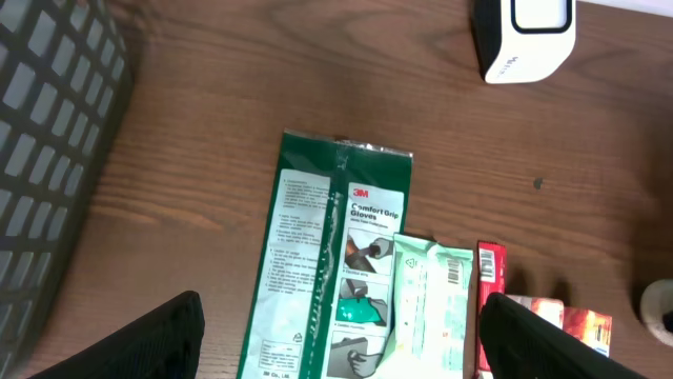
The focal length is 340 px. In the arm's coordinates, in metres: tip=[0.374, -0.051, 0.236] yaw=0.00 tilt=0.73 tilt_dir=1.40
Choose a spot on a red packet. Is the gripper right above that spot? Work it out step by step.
Red packet: at (491, 251)
Where the gripper would land: (300, 290)
Error right in the image ≈ 0.198 m
Error up in the image ≈ 0.039 m
Image right, in the arm's axes = (cos(yaw), sin(yaw)) = (cos(0.00), sin(0.00)) = (1.000, 0.000)
Image up, in the arm's axes = (-sin(yaw), cos(yaw)) = (0.000, 1.000)
Move = error right × image right + error up × image up = 0.198 × (1.000, 0.000) + 0.039 × (0.000, 1.000) = (0.198, 0.039) m
Goal = tip + move = (0.374, -0.051) + (0.198, 0.039) = (0.572, -0.012) m
Distance to move = √(0.198² + 0.039²) = 0.202 m
Lined up (within 0.02 m)? 0.202 ≥ 0.02, so no
